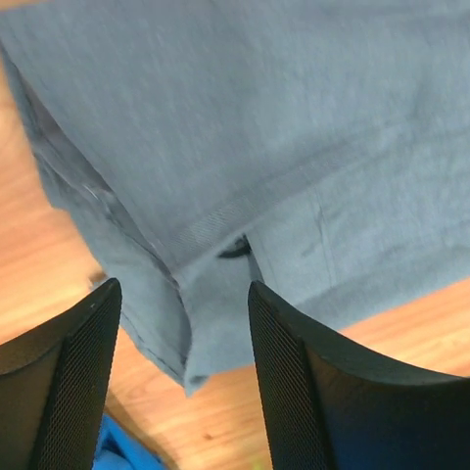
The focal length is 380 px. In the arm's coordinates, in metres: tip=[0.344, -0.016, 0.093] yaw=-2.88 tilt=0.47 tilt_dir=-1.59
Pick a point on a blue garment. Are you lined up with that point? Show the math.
Blue garment: at (117, 450)
Where the gripper would land: (173, 249)
Offset right in the picture ≈ -0.038 m
Offset up in the picture ≈ -0.174 m
Picture right, in the arm's axes = (cos(yaw), sin(yaw)) = (cos(-2.88), sin(-2.88)) = (-0.966, -0.259)
Picture up, in the arm's axes = (-sin(yaw), cos(yaw)) = (0.259, -0.966)
Move = offset right * picture right + offset up * picture up = -0.038 * (-0.966, -0.259) + (-0.174) * (0.259, -0.966) = (-0.008, 0.178) m
Target = tip + move = (0.344, -0.016) + (-0.008, 0.178) = (0.336, 0.162) m
Distance to move = sqrt((-0.008)^2 + 0.178^2) = 0.178 m
Lined up (within 0.02 m)? 0.178 >= 0.02, so no
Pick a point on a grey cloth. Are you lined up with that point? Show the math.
Grey cloth: at (320, 129)
Where the gripper would land: (173, 249)
Offset right in the picture ≈ 0.072 m
Offset up in the picture ≈ 0.053 m
Picture right, in the arm's axes = (cos(yaw), sin(yaw)) = (cos(-2.88), sin(-2.88)) = (-0.966, -0.259)
Picture up, in the arm's axes = (-sin(yaw), cos(yaw)) = (0.259, -0.966)
Move = offset right * picture right + offset up * picture up = 0.072 * (-0.966, -0.259) + 0.053 * (0.259, -0.966) = (-0.056, -0.070) m
Target = tip + move = (0.344, -0.016) + (-0.056, -0.070) = (0.288, -0.086) m
Distance to move = sqrt((-0.056)^2 + (-0.070)^2) = 0.090 m
Lined up (within 0.02 m)? 0.090 >= 0.02, so no
